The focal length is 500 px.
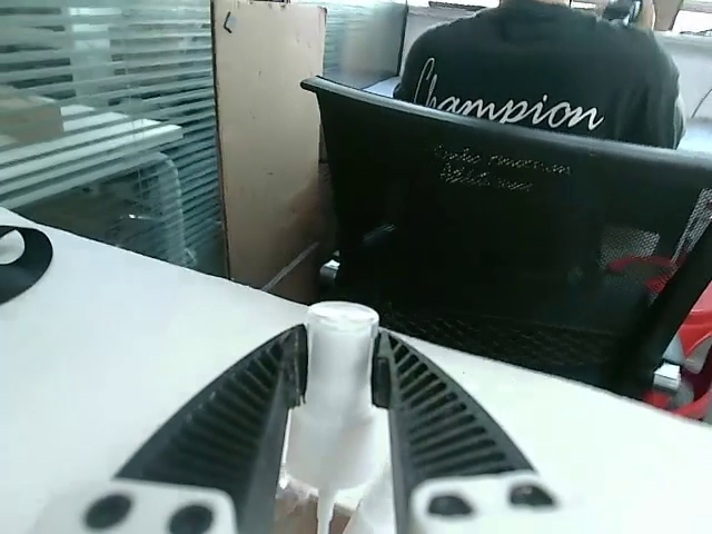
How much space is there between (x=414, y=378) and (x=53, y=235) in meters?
0.654

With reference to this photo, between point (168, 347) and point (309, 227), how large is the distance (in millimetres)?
941

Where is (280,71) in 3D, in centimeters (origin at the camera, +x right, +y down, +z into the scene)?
(-15.4, -41.9, 111.7)

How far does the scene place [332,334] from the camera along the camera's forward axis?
0.140 meters

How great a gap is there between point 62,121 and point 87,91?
70 millimetres

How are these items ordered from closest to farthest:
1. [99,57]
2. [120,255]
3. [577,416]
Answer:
1. [577,416]
2. [120,255]
3. [99,57]

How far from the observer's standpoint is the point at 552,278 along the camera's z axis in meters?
0.597

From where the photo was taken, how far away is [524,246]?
586 mm

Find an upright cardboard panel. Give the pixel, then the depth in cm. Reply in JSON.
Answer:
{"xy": [267, 134], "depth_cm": 112.4}

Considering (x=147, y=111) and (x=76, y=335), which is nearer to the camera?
(x=76, y=335)

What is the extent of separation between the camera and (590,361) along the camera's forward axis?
0.619m

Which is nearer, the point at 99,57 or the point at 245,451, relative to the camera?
the point at 245,451

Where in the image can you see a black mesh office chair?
[501, 221]

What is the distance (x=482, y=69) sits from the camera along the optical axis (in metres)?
0.708

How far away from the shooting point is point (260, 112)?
1086 mm

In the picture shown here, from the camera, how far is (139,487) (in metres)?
0.077

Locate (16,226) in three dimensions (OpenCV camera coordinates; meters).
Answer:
(-0.373, -0.039, 0.564)

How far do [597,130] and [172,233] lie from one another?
2.736ft

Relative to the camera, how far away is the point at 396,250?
647 mm
